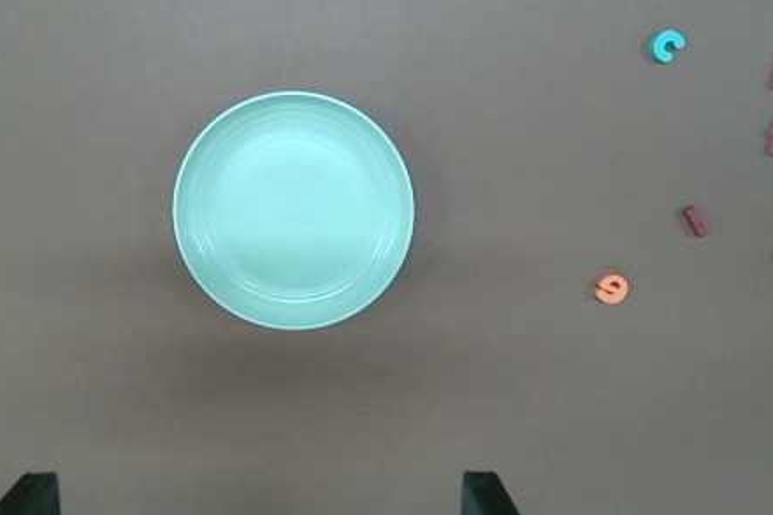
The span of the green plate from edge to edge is 19.5 centimetres.
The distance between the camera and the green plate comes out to 57.2 centimetres.
